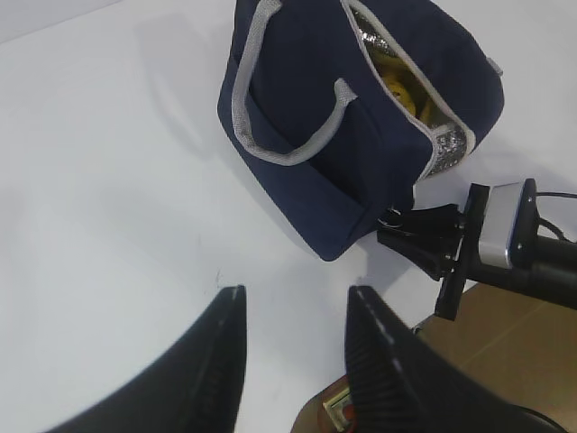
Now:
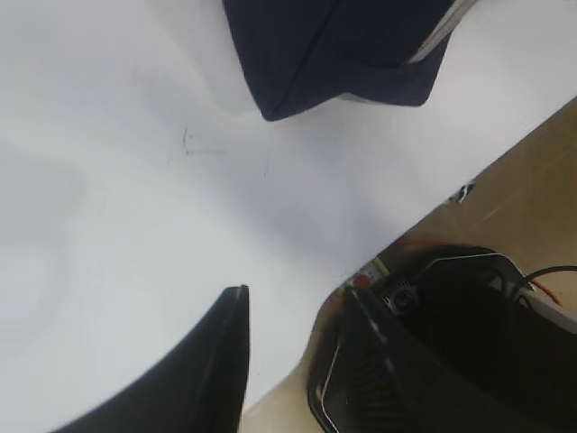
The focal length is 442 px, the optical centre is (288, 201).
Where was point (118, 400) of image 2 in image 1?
on the gripper
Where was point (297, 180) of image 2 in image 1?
[292, 282]
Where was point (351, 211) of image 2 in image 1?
[328, 310]
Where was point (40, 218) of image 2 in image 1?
[102, 288]
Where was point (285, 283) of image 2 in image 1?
[274, 360]
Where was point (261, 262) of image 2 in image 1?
[258, 340]
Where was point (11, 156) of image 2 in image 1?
[91, 240]
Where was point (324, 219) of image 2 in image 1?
[308, 314]
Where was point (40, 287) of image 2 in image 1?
[91, 340]
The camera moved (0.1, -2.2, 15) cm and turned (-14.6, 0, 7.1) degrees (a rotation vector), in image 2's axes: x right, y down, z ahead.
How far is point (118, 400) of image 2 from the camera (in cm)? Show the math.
In image 1: it moves with the camera, so can't triangulate
Depth by eye ≈ 6.7 cm
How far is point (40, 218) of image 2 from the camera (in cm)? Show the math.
In image 1: (102, 288)
Lens distortion: small
Without the rotation = (102, 288) rotated by (14.6, 0, -7.1) degrees = (111, 196)
Shift in x = 111 - 40 = 71 px
Pixels from centre = 111 - 288 = -177 px
Depth = (focal length × move right - pixels from centre × move ahead) / shift = (442 × 0.1 - (-177) × 15) / 71 = (44.2 - (-2655)) / 71 = 2699.2 / 71 = 38.0 cm
